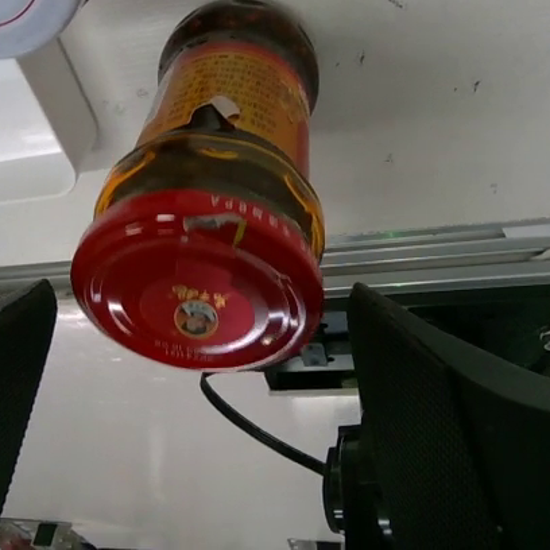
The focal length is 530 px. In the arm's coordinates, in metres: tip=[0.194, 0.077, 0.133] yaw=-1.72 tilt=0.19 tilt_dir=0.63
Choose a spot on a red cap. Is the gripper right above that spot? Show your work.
Red cap: pixel (200, 279)
Spot straight below the gripper: (200, 293)
Offset right in the image ≈ 0.002 m
Offset up in the image ≈ 0.020 m
Image right, in the arm's axes = (cos(yaw), sin(yaw)) = (cos(-1.72), sin(-1.72)) = (-0.149, -0.989)
Image up, in the arm's axes = (-sin(yaw), cos(yaw)) = (0.989, -0.149)
Move = offset right × image right + offset up × image up = 0.002 × (-0.149, -0.989) + 0.020 × (0.989, -0.149) = (0.019, -0.005) m
New position = tip + move = (0.194, 0.077) + (0.019, -0.005) = (0.213, 0.072) m
Distance to move = √(0.019² + (-0.005)²) = 0.01965 m
Lined up (within 0.02 m)? 0.01965 < 0.02, so yes
